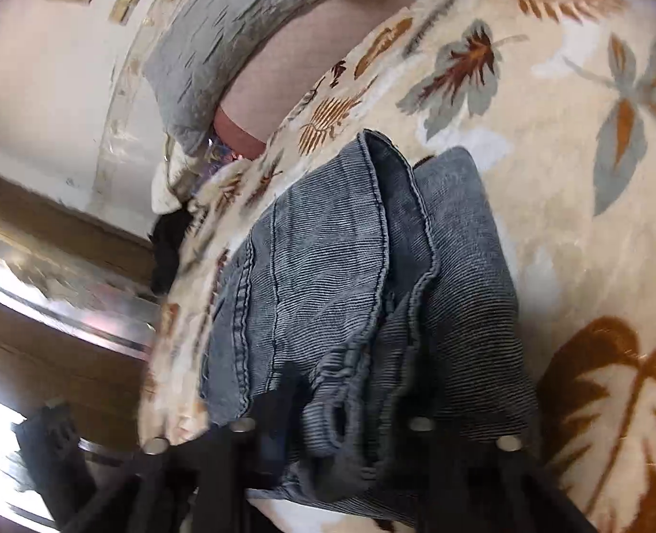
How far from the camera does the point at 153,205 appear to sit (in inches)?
34.75

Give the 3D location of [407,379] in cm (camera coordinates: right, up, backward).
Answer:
(2.8, -4.0, -9.6)

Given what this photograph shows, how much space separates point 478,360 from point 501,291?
3.0 centimetres

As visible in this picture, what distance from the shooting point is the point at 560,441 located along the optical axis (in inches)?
2.64

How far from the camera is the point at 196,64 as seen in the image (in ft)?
1.699

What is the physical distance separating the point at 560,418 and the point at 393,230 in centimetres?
10.7

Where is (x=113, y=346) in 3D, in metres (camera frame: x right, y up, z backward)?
(-0.944, -0.326, -1.002)

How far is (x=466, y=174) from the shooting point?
14.1 centimetres

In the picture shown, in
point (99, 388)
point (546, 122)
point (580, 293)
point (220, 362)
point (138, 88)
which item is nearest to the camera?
point (580, 293)

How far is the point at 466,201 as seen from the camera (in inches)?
5.23

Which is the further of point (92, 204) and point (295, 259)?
point (92, 204)

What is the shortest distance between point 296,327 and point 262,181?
1.416 feet

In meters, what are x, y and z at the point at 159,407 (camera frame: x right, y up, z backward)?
(-0.371, -0.298, -0.509)

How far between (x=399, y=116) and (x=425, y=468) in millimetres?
273

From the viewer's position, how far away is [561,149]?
0.109m

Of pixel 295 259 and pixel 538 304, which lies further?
pixel 295 259

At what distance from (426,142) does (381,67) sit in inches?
8.39

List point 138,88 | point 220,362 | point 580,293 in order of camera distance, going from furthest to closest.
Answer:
point 138,88 → point 220,362 → point 580,293

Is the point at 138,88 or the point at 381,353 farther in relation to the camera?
the point at 138,88

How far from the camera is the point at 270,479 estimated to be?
6.4 cm

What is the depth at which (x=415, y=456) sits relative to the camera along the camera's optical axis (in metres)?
0.065

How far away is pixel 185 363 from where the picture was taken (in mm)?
440

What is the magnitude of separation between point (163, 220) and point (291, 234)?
90.1 centimetres
